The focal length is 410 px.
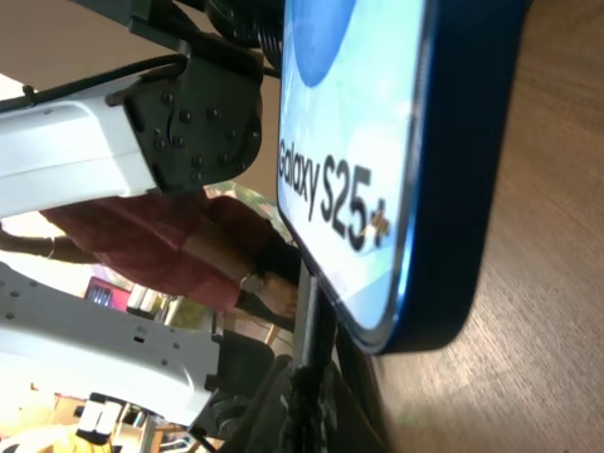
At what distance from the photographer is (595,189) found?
27.6 centimetres

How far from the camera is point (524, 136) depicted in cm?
35.7

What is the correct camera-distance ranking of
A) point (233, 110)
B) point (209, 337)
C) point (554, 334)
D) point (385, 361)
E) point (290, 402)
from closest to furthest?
point (290, 402) → point (233, 110) → point (554, 334) → point (209, 337) → point (385, 361)

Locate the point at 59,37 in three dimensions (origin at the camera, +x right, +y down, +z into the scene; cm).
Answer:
(-44.2, -34.6, 74.9)

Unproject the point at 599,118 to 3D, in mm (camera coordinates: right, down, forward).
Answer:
(220, -79, 293)

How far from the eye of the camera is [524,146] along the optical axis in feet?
1.16

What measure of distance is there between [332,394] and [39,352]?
305 millimetres

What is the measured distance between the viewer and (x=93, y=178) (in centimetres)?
22.7

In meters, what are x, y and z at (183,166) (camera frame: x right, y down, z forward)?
(-0.063, -0.032, 0.220)

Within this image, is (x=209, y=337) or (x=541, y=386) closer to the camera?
(x=541, y=386)

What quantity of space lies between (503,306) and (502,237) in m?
0.06

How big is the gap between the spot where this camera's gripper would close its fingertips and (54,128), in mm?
197

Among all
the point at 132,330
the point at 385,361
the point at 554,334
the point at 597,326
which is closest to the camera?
the point at 597,326

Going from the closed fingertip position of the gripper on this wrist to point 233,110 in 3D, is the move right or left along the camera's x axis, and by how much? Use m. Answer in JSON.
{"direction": "left", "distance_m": 0.036}

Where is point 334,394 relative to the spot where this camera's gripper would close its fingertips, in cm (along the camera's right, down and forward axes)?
(0.4, -0.5, -2.4)

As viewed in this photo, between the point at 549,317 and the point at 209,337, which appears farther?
the point at 209,337

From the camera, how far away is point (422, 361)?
367 mm

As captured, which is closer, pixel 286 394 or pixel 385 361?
pixel 286 394

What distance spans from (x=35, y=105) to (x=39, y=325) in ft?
0.54

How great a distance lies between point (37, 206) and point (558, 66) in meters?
0.42

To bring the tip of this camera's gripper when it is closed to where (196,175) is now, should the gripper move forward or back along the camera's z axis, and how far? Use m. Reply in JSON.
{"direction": "forward", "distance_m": 0.128}

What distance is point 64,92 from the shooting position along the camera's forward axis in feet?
0.72

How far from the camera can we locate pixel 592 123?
0.30 meters

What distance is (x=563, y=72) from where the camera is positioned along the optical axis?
0.34 m

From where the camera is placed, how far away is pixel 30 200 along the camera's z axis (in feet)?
0.77

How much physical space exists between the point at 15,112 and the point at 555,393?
1.158 ft
